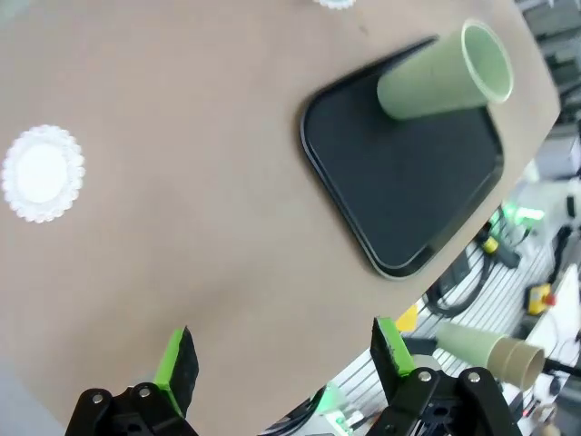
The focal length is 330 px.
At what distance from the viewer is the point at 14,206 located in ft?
0.829

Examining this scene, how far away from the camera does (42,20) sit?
0.243 meters

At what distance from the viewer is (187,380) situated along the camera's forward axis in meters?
0.116

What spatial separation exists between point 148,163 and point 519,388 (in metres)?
0.653

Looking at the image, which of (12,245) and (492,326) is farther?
(492,326)

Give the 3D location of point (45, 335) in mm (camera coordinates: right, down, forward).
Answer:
(-258, 122, 268)

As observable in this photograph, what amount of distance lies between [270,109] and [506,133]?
44.8 centimetres

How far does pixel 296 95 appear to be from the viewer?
1.163 feet

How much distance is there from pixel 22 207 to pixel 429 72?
0.436 metres

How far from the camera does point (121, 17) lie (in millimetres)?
279

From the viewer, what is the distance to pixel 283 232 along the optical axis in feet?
1.167

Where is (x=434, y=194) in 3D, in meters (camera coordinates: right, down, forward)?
(0.203, -0.037, 0.426)

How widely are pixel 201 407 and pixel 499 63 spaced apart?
20.03 inches

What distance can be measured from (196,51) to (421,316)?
614mm

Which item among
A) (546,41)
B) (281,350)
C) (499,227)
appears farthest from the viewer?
(546,41)

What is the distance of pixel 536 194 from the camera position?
0.658 m

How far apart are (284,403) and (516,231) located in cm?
70.8

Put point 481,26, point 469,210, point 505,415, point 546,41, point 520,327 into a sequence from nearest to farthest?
point 505,415 → point 481,26 → point 469,210 → point 520,327 → point 546,41

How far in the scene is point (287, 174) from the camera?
1.164ft

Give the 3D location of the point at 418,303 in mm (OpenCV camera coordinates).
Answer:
(263, 166, 614)

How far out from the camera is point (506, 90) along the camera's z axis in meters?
0.268

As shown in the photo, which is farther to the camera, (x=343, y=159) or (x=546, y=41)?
(x=546, y=41)
